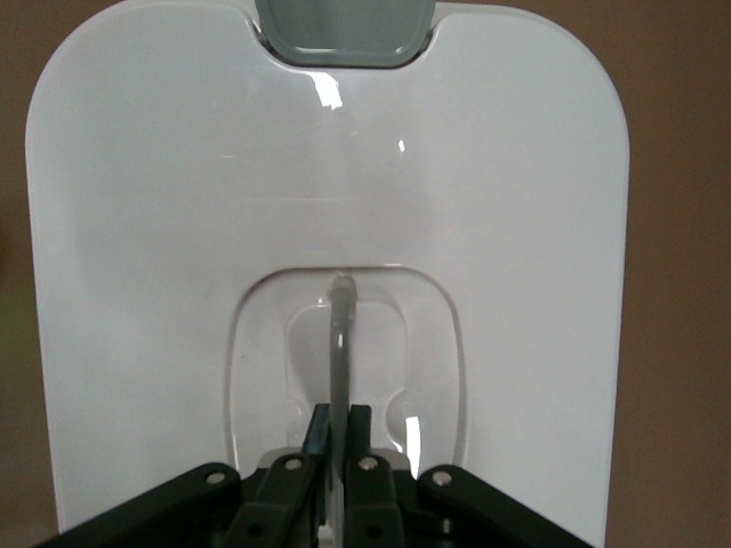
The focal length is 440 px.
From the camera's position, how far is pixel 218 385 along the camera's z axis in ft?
0.576

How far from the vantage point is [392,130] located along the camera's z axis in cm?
16.8

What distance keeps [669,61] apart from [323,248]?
0.471m

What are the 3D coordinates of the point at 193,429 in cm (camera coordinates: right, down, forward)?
(-7.0, 6.0, 17.5)

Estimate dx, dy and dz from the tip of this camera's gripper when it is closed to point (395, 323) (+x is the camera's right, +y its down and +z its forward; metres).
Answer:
(0.021, -0.044, 0.018)

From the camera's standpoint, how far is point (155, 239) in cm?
16.5

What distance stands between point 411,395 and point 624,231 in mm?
114

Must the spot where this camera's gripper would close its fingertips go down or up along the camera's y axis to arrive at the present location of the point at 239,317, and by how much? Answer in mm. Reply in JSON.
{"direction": "up", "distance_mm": 47}

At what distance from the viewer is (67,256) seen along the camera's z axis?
16.1cm

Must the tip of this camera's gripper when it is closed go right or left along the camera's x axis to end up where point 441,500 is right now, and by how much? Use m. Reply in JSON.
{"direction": "right", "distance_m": 0.027}

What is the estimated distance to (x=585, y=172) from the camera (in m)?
0.181

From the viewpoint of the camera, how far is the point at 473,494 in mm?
104

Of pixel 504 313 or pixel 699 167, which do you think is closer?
pixel 504 313

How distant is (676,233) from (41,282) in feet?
1.788

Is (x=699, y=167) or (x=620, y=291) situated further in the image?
(x=699, y=167)

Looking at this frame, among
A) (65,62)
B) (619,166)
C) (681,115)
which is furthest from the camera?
(681,115)

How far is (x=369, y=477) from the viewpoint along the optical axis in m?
0.112

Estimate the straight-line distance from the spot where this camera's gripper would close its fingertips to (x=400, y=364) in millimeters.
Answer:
41

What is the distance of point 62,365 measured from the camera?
0.540ft

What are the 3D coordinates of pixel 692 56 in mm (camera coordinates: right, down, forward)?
(326, -225, 444)

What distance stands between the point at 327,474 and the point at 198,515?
0.043 metres

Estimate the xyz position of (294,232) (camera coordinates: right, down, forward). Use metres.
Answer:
(-0.029, -0.018, 0.171)

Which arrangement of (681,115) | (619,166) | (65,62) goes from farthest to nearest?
(681,115), (619,166), (65,62)

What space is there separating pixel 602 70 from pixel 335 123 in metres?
0.111

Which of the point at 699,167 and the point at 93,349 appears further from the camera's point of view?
the point at 699,167

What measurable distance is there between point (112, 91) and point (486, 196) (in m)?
0.144

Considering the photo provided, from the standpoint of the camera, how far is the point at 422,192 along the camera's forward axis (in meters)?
0.173
